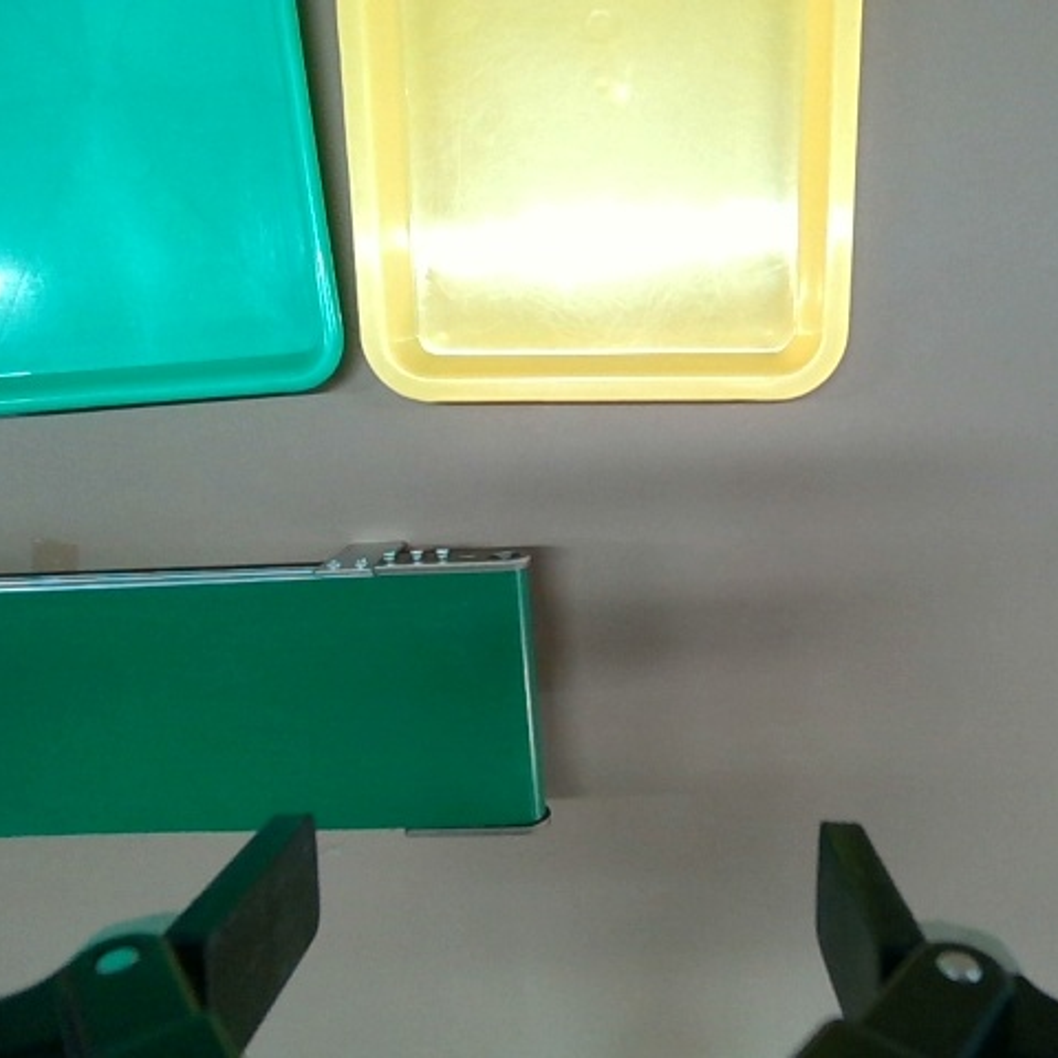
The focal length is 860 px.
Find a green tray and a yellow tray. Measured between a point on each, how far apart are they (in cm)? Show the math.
Green tray: at (117, 197), depth ≈ 47.9 cm
Yellow tray: at (594, 197), depth ≈ 47.0 cm
Gap in the image plane ≈ 27.1 cm
Depth gap = 47.9 - 47.0 = 0.9 cm
Straight-line distance = sqrt(gap in the image plane^2 + depth gap^2) = sqrt(27.1^2 + 0.9^2) = 27.1 cm
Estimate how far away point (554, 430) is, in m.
0.499
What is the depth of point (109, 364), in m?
0.500
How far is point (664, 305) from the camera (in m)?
0.482
